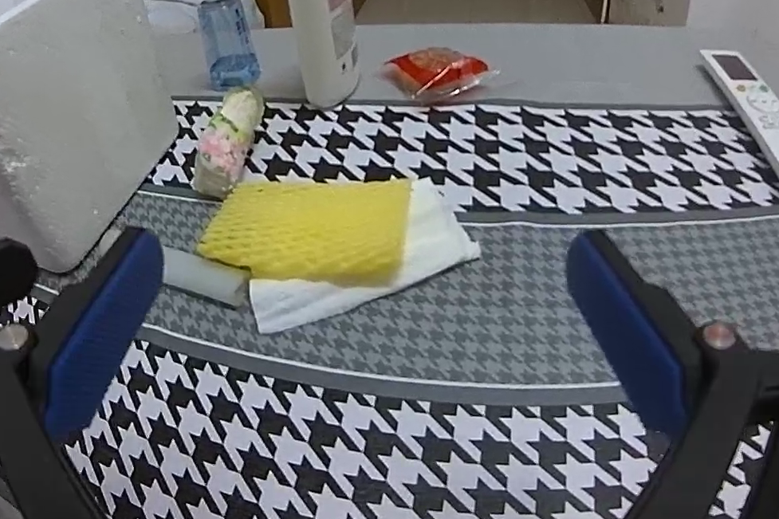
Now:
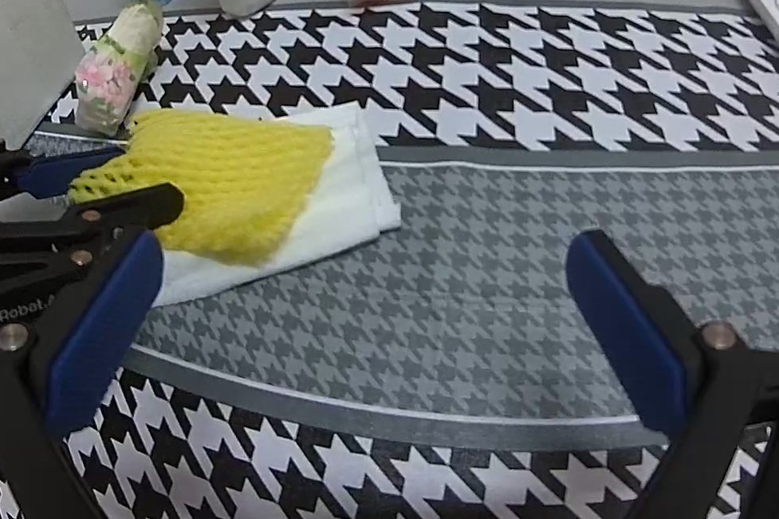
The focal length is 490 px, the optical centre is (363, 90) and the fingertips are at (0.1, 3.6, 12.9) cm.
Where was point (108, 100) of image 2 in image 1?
[227, 169]
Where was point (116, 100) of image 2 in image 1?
[233, 169]
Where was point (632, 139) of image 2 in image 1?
[639, 205]
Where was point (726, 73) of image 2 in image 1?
[708, 155]
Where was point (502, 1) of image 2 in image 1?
[537, 104]
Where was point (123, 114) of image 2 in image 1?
[236, 182]
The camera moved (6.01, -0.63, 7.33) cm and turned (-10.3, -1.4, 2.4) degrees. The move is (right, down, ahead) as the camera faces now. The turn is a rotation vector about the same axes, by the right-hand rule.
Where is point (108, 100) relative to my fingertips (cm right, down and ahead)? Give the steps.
In image 1: (227, 169)
Lens distortion: too large to triangulate
Estimated depth ≈ 24.3 cm
Right of the camera ≈ -14.0 cm
Down from the camera ≈ 0.6 cm
From the fingertips = (right, down, depth) − fingertips = (-14.0, 0.6, 24.3) − (0.1, 3.6, 12.9) = (-14.1, -3.0, 11.4) cm
Between the fingers? no
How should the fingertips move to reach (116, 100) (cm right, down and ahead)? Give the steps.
In image 1: (233, 169)
Lens distortion: too large to triangulate
Estimated depth ≈ 24.9 cm
Right of the camera ≈ -13.8 cm
Down from the camera ≈ 0.5 cm
From the fingertips = (right, down, depth) − fingertips = (-13.8, 0.5, 24.9) − (0.1, 3.6, 12.9) = (-13.9, -3.1, 12.0) cm
Between the fingers? no
